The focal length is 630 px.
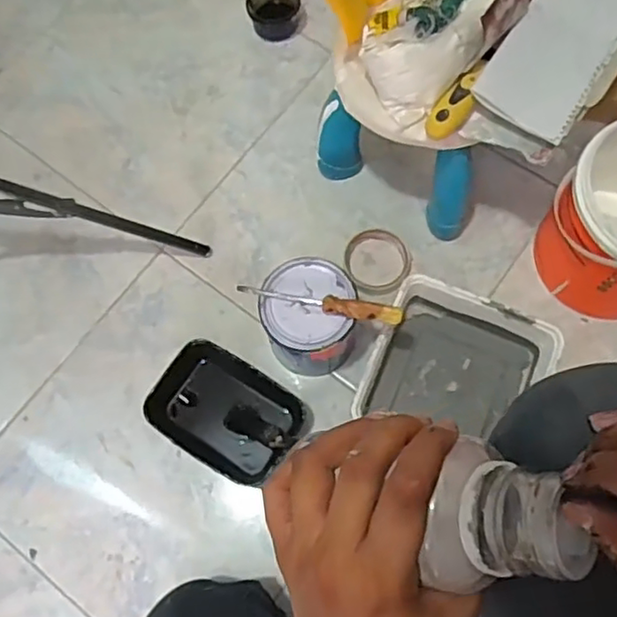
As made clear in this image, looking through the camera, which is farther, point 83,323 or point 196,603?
point 83,323

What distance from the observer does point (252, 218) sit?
0.87 m

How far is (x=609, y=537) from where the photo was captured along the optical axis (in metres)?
0.25

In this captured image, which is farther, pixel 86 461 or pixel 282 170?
pixel 282 170

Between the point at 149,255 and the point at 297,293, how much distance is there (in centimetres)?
26.2

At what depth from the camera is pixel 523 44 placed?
2.200ft

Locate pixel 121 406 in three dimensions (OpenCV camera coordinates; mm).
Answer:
(-234, 122, 795)

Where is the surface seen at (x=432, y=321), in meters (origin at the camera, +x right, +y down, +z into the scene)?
(0.159, 0.016, 0.811)

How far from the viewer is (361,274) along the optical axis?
844 mm

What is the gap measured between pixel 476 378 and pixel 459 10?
0.42 m

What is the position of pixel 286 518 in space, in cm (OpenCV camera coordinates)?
(-1.1, 10.8, 32.7)

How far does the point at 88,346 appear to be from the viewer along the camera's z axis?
2.689ft

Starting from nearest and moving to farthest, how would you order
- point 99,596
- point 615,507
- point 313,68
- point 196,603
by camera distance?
1. point 615,507
2. point 196,603
3. point 99,596
4. point 313,68

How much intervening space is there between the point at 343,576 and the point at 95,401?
582 mm

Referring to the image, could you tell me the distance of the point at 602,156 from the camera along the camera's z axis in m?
0.88

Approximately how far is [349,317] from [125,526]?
36.7 cm

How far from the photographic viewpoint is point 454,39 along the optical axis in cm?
63.2

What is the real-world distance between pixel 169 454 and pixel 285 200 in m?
0.37

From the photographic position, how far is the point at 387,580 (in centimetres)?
27.9

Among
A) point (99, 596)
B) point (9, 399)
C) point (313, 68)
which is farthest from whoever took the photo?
point (313, 68)

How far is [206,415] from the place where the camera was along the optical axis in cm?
74.7

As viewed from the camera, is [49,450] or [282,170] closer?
[49,450]

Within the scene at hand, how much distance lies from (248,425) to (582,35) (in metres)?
0.57
